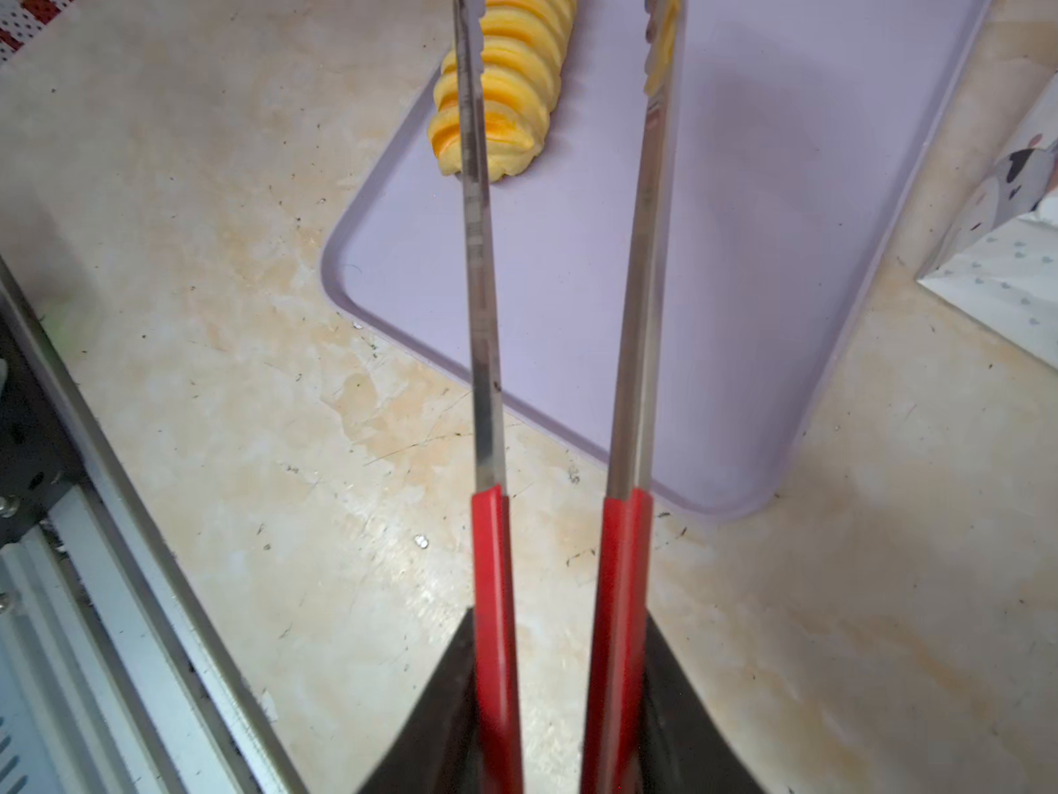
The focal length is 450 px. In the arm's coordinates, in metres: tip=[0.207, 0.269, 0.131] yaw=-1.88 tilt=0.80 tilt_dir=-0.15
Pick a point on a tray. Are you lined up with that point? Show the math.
Tray: pixel (818, 87)
Going straight down, the gripper lands at: (550, 641)
Gap right in the image ≈ 0.132 m
Gap up in the image ≈ 0.241 m
Image right, in the arm's axes = (cos(yaw), sin(yaw)) = (cos(-1.88), sin(-1.88)) = (-0.304, -0.953)
Image up, in the arm's axes = (-sin(yaw), cos(yaw)) = (0.953, -0.304)
Move = gap right · image right + gap up · image up = 0.132 · (-0.304, -0.953) + 0.241 · (0.953, -0.304) = (0.190, -0.199) m
New position = tip + move = (0.207, 0.269) + (0.190, -0.199) = (0.397, 0.070) m
Length of the move = √(0.190² + (-0.199)²) = 0.275 m
Lined up (within 0.02 m)? 0.275 ≥ 0.02, so no
